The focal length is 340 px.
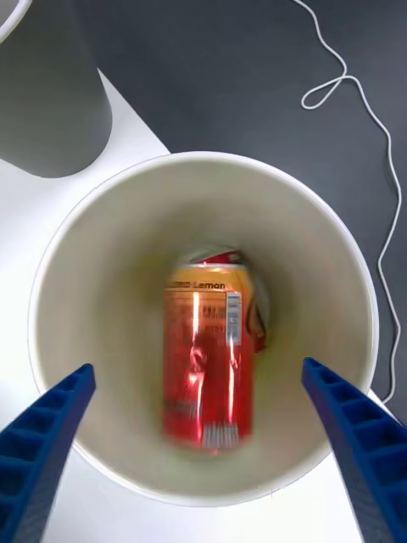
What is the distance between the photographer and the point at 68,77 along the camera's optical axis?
0.995 ft

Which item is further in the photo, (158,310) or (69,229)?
(158,310)

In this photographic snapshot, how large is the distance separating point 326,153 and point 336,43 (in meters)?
0.422

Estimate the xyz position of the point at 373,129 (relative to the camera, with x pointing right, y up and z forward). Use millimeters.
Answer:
(622, 519, 1182)

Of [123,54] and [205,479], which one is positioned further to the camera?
[123,54]

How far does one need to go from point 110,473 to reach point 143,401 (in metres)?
0.089

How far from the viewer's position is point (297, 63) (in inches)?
47.38

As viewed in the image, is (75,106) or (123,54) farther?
(123,54)

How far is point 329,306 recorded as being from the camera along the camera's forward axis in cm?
24.2

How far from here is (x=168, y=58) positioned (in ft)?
3.915

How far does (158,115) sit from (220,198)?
108.3 cm

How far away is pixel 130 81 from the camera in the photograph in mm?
1194

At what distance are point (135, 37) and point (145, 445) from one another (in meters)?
1.389

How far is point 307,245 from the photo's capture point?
0.794 ft

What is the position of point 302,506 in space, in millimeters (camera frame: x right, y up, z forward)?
(127, -290, 410)

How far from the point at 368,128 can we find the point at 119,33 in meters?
0.960

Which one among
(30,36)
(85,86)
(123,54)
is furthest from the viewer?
(123,54)

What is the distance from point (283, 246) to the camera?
0.277 metres

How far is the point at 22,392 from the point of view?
432 mm

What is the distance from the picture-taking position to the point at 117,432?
0.739 ft

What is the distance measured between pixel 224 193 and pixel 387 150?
1207 millimetres

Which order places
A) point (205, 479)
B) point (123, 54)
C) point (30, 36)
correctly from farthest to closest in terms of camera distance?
point (123, 54) > point (30, 36) > point (205, 479)

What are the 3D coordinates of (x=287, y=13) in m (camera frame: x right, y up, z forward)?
(0.325, 0.973, 1.231)
